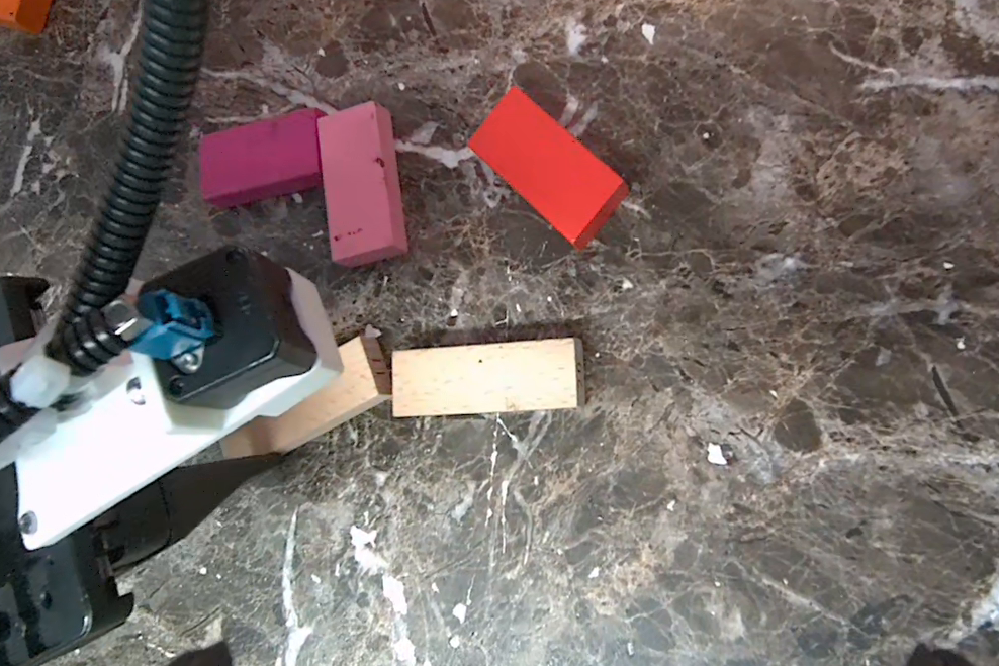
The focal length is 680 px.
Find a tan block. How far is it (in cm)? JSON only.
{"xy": [519, 376], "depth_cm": 25.8}
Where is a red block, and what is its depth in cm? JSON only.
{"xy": [539, 158], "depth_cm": 26.7}
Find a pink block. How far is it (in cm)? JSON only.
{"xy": [357, 132], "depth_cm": 28.9}
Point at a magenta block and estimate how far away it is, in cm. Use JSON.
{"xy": [262, 158], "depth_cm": 29.9}
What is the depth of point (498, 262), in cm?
28.2
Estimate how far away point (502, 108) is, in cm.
27.3
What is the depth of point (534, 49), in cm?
28.9
